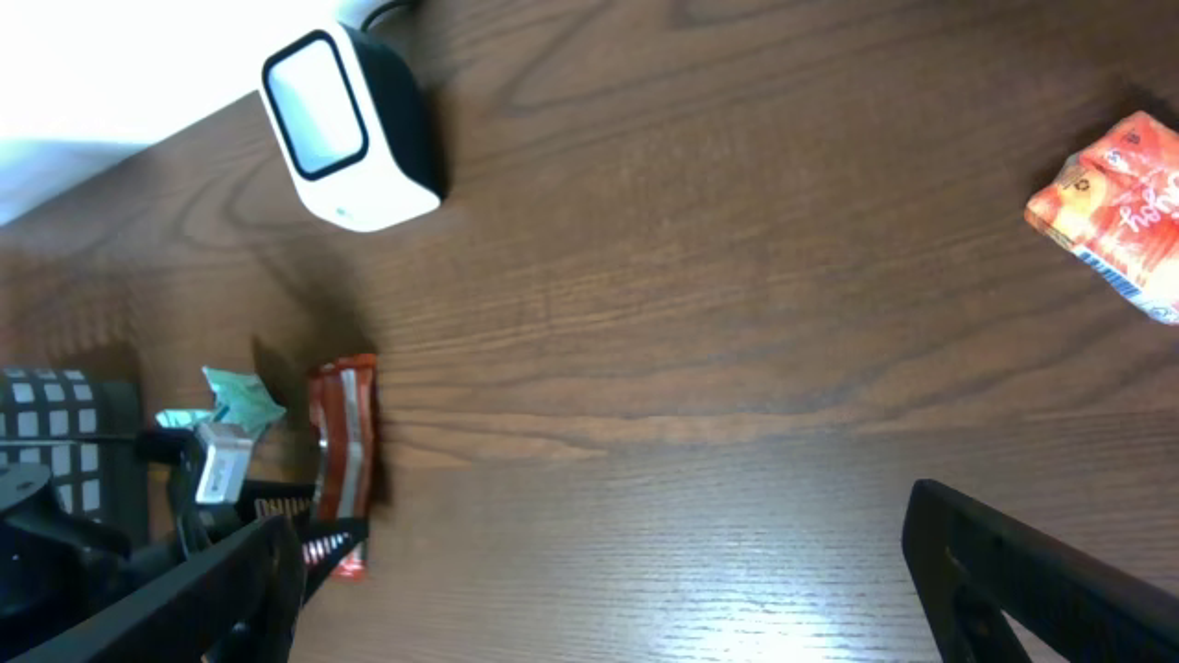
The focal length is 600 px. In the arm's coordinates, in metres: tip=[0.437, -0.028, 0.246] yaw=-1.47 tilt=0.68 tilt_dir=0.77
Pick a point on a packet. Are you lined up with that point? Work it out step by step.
Packet: at (1102, 210)
Going straight down, the gripper lands at: (798, 431)
Offset right in the picture ≈ 0.125 m
Offset up in the picture ≈ 0.097 m
Picture right, in the arm's axes = (cos(yaw), sin(yaw)) = (cos(-1.47), sin(-1.47)) = (0.101, -0.995)
Picture up, in the arm's axes = (-sin(yaw), cos(yaw)) = (0.995, 0.101)
Move = offset right * picture right + offset up * picture up = 0.125 * (0.101, -0.995) + 0.097 * (0.995, 0.101) = (0.109, -0.115) m
Goal = tip + move = (0.437, -0.028) + (0.109, -0.115) = (0.546, -0.143) m
Distance to move = sqrt(0.109^2 + (-0.115)^2) = 0.158 m
Lined up (within 0.02 m)? 0.158 >= 0.02, so no
